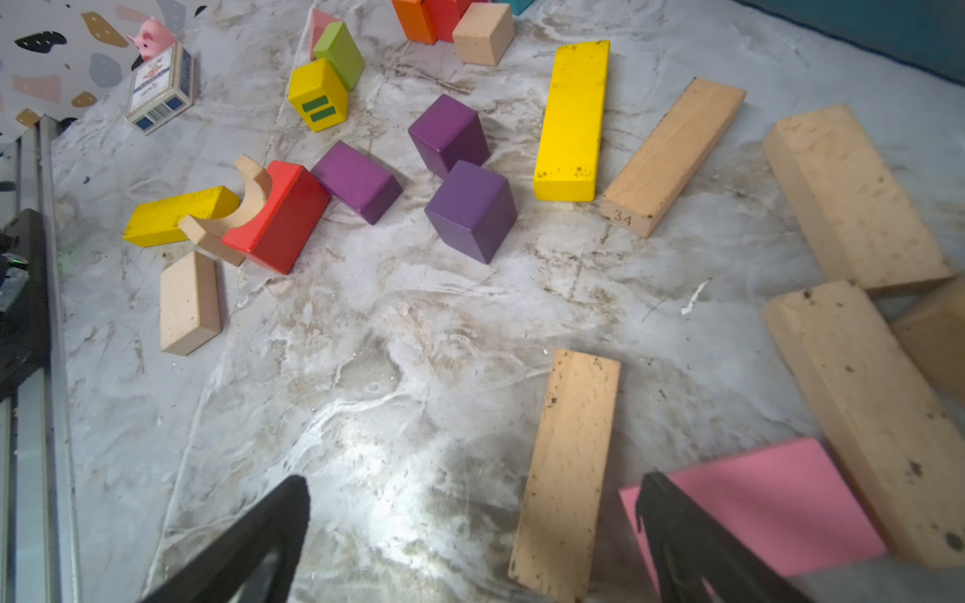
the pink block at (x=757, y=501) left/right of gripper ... right
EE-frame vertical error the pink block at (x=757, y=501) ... down 0.007 m
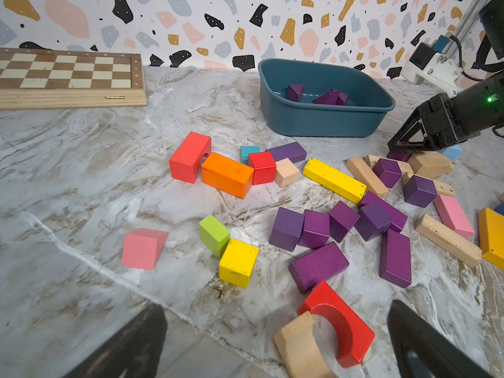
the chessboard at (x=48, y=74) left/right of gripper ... left
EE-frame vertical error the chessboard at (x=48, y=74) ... up 0.078 m
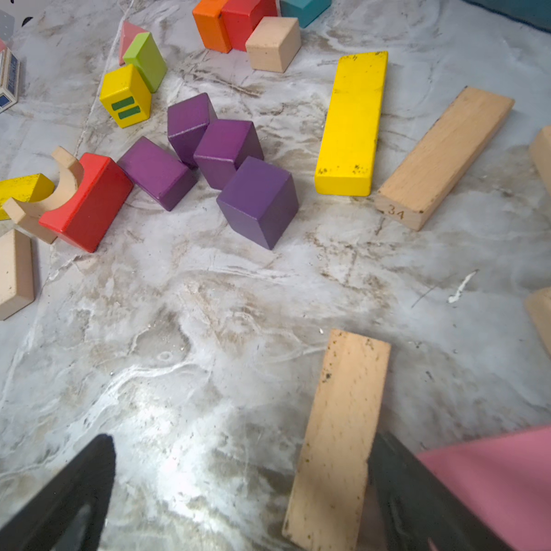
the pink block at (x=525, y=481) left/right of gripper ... right
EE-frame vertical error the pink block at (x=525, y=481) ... down 0.011 m
